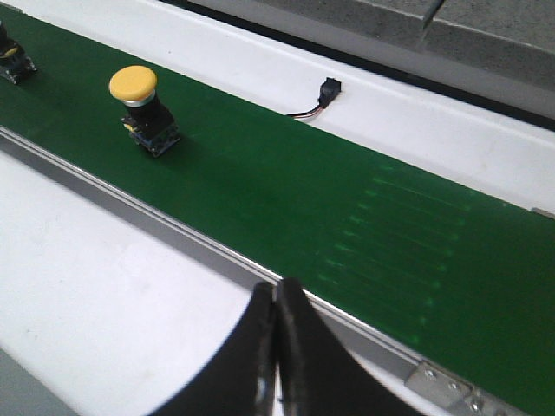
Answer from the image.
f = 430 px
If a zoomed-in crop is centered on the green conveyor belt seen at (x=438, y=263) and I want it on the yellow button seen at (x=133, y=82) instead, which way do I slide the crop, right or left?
left
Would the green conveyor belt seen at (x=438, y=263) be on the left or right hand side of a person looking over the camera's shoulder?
right
